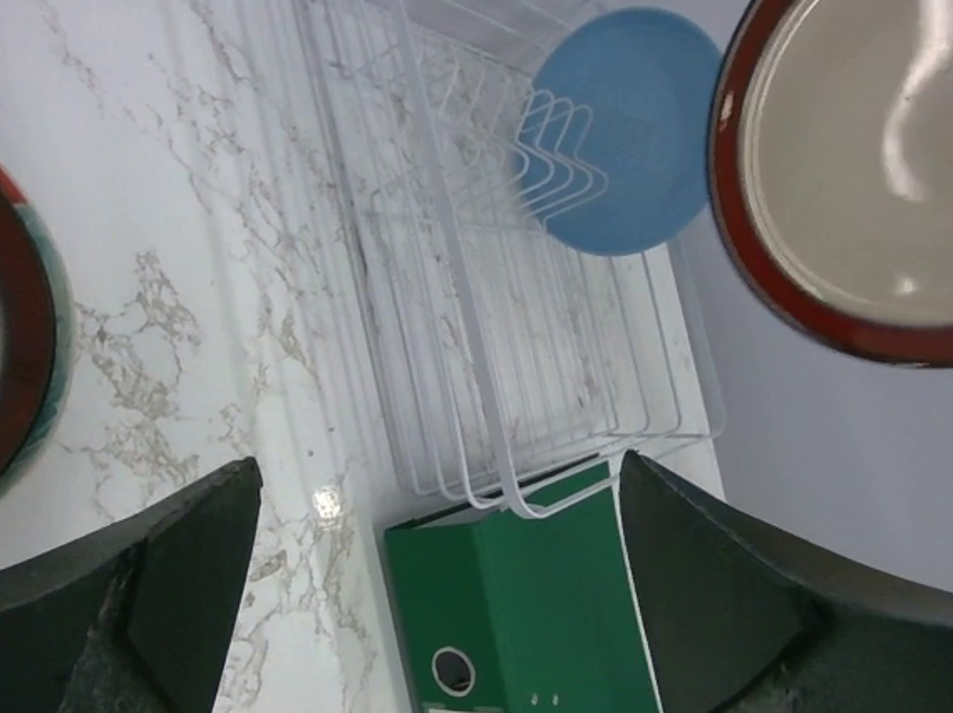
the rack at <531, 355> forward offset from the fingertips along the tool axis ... 0.31 meters.
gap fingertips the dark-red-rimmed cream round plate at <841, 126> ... 0.25 meters.
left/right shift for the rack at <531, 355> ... 0.08 meters right.
